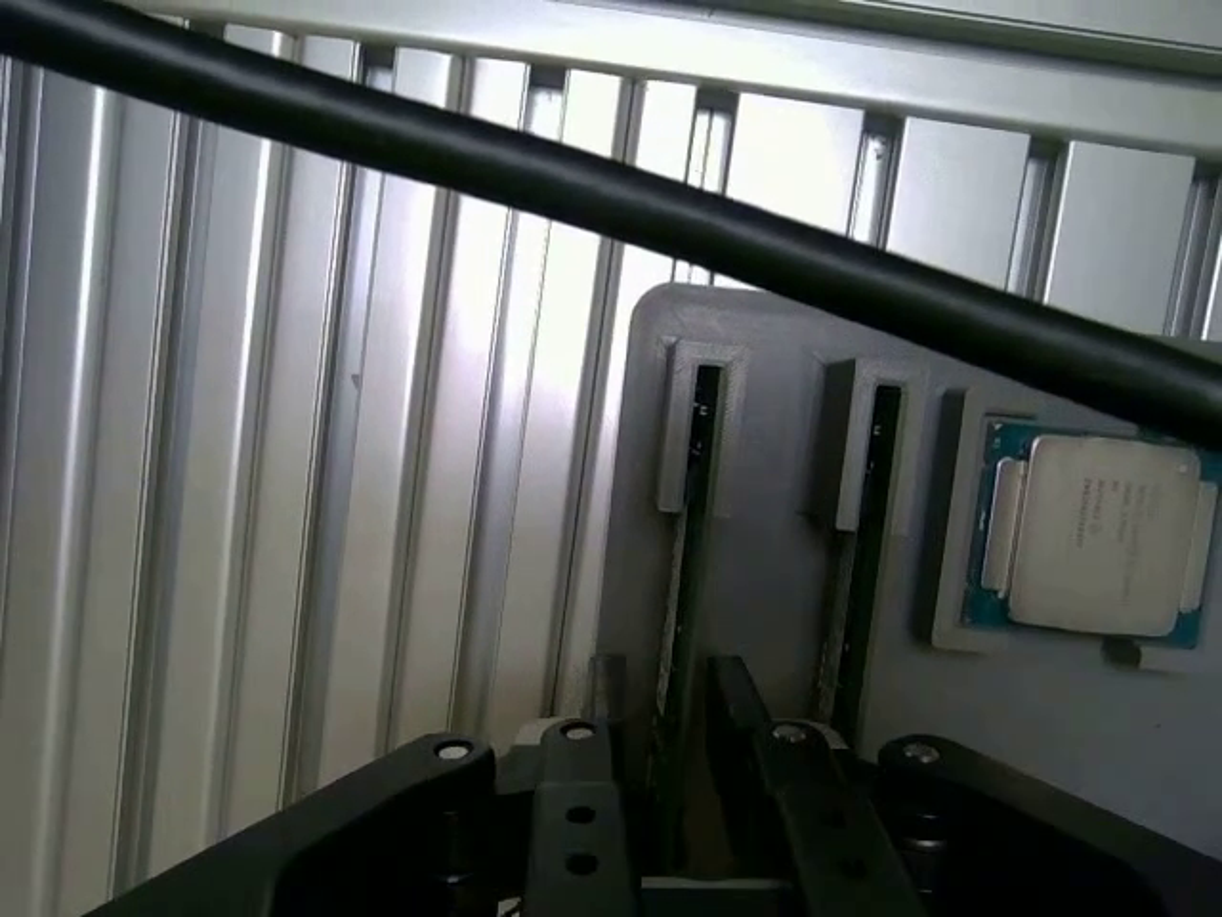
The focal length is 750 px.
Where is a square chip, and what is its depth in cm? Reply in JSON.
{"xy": [1093, 524], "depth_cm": 16.0}
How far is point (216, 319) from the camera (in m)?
0.178
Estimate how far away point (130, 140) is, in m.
0.175
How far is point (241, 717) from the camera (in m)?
0.185
